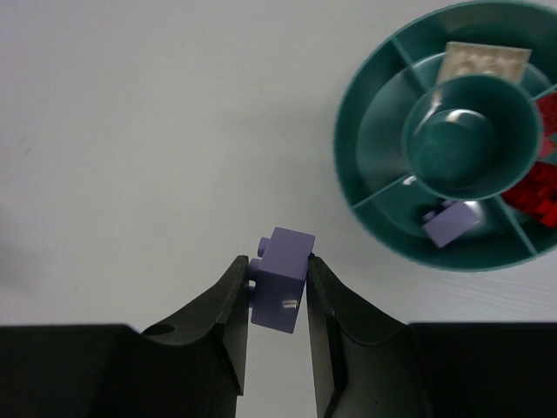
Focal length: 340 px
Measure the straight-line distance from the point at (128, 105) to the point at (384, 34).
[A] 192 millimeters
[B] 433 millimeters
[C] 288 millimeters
[C] 288 millimeters
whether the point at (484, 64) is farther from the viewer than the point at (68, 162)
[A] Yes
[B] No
[B] No
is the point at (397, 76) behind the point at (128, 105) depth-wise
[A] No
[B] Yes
[A] No
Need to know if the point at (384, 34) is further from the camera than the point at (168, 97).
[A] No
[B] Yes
[A] No
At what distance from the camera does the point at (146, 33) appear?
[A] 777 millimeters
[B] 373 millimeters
[B] 373 millimeters
